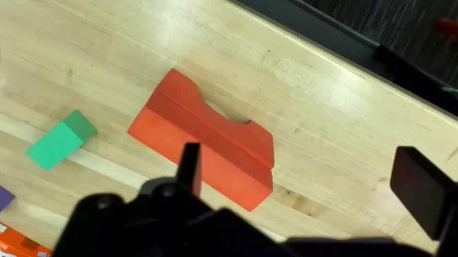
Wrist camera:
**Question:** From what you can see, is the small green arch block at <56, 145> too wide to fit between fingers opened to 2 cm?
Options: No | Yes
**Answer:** Yes

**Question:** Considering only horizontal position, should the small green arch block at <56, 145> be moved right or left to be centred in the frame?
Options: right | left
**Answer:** right

